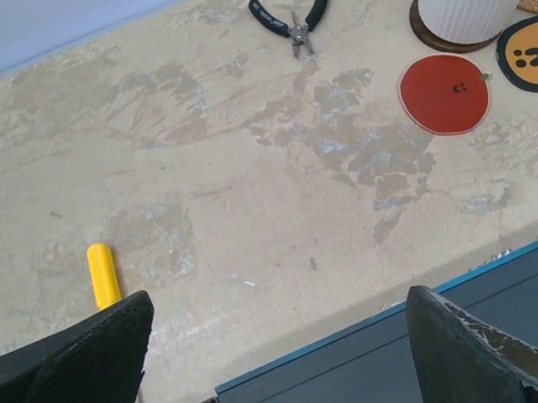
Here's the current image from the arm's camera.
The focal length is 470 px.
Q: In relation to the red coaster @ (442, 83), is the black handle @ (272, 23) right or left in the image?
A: left
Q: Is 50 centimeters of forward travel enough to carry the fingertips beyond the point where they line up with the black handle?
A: yes
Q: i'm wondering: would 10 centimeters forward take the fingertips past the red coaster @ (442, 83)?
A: no
